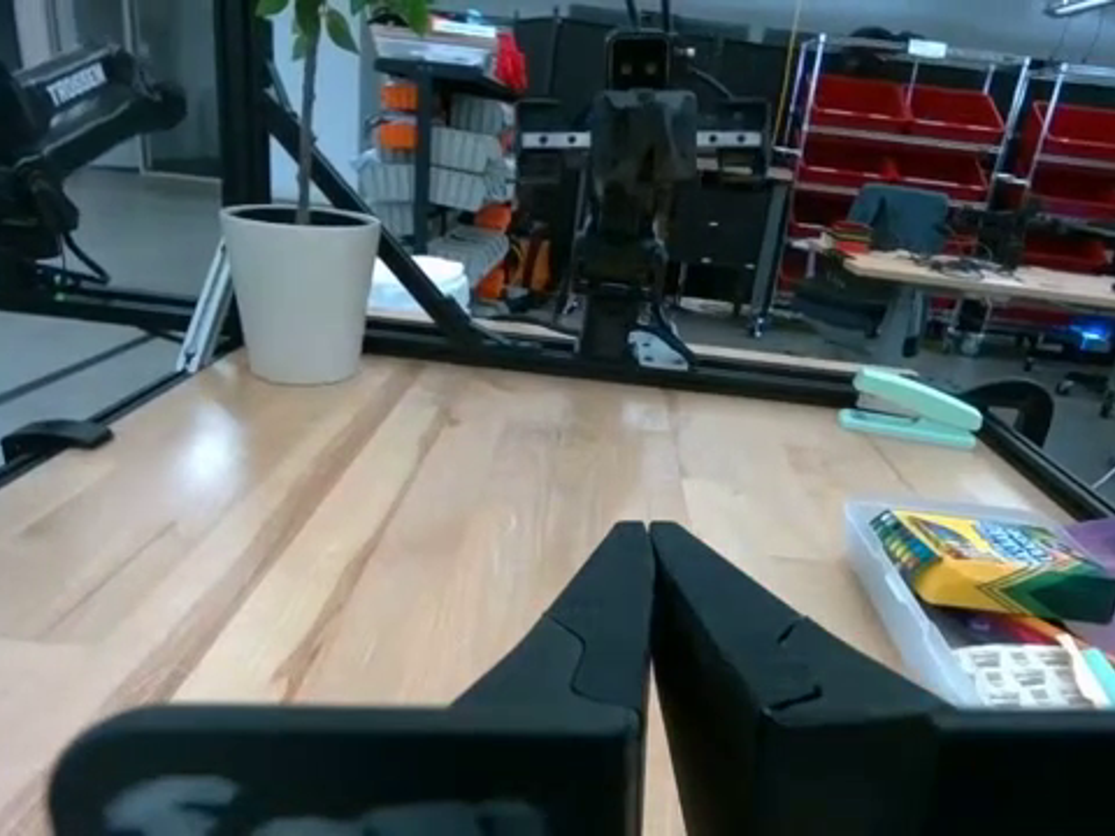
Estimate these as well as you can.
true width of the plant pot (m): 0.108
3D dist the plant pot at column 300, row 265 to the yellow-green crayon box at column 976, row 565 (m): 0.518
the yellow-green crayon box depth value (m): 0.389
